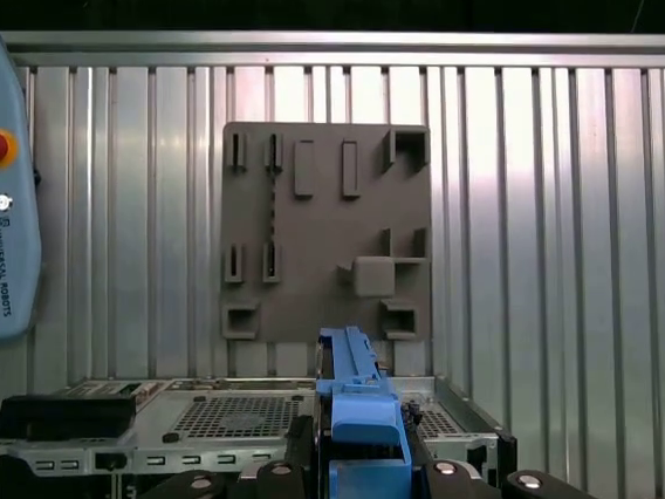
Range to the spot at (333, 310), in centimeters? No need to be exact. The spot at (333, 310) sits about 46 cm away.
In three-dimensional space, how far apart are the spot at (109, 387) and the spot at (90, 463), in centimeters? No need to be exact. Roughly 14 cm.
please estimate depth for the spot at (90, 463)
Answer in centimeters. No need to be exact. Depth: 29 cm.
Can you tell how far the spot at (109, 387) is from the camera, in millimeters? Roughly 420 mm from the viewpoint.
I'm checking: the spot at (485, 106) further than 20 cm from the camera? yes
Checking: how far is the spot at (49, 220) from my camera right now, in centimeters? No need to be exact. The camera is 45 cm from the spot at (49, 220).
